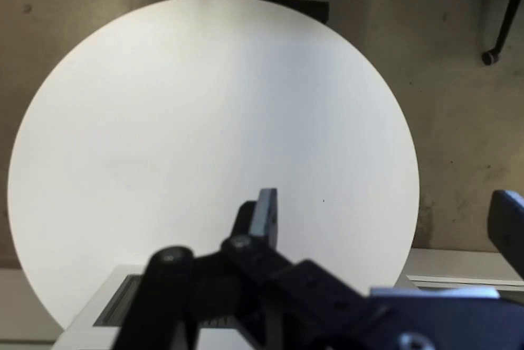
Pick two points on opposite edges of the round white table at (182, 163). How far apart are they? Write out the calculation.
Real size ≈ 86.4 cm
Edges: (7, 201), (404, 116)
Size in pixels = sqrt((404 - 7)^2 + (201 - 116)^2) = 406 px
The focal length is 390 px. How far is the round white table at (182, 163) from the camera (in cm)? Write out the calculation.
Distance from the camera = focal length * real size / size in pixels = 390 * 86.4 / 406 = 83.0 cm
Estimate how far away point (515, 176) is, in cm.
178.2
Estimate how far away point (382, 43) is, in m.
1.609
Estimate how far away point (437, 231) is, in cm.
176.0
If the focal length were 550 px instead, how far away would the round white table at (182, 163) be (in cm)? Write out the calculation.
Distance from the camera = focal length * real size / size in pixels = 550 * 86.4 / 406 = 117.0 cm
